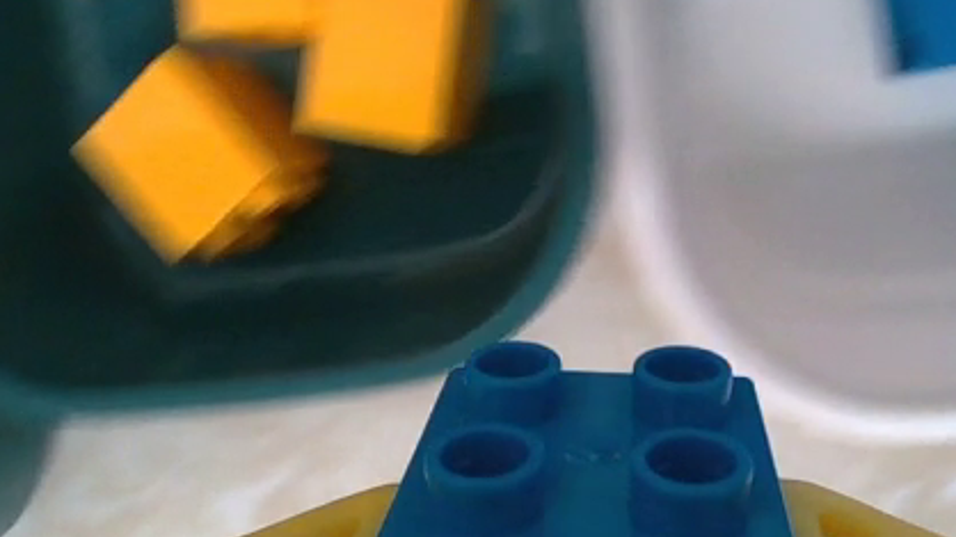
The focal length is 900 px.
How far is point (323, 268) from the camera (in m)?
0.240
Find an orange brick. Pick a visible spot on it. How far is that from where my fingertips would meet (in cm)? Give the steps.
Where the fingertips would meet: pixel (587, 534), depth ≈ 9.3 cm
Orange brick: pixel (394, 60), depth ≈ 20.2 cm
Forward = object depth − fingertip depth = 20.2 − 9.3 = 10.9 cm
Right of the fingertips ≈ -4.3 cm
Down from the fingertips ≈ -6.5 cm
Total distance = √(forward² + right² + down²) = √(10.9² + (-4.3)² + (-6.5)²) = 13.4 cm
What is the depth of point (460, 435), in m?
0.069
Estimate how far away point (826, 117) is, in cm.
21.9
